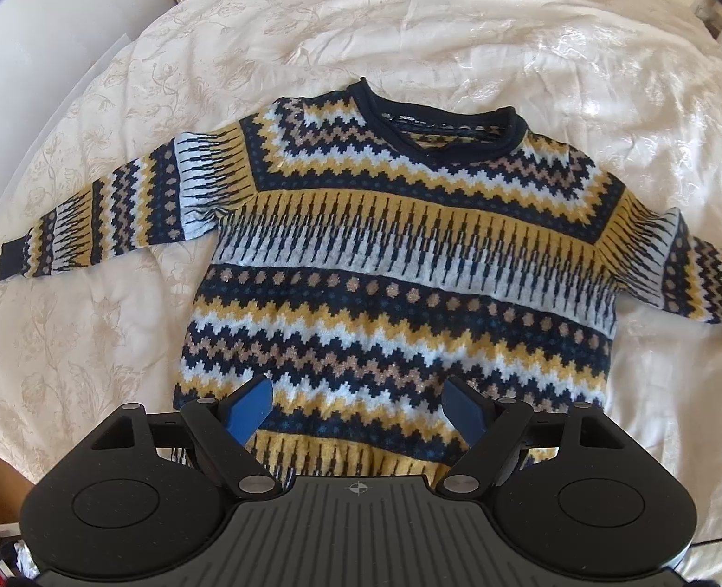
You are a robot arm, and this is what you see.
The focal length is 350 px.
Can you tell me whether the spot at (x=510, y=321) or the spot at (x=449, y=113) is closer to the camera? Reply in plain English.
It looks like the spot at (x=510, y=321) is nearer.
Which is the far one, the spot at (x=316, y=317) or the spot at (x=222, y=231)? Reply in plain English.
It's the spot at (x=222, y=231).
Compare the depth of the spot at (x=156, y=431) and the spot at (x=267, y=215). Which is farther? Reply in plain English.
the spot at (x=267, y=215)
Give me the range from the camera to the spot at (x=159, y=195). No need to be exact. Reply in plain English.
Depth: 0.33 metres.
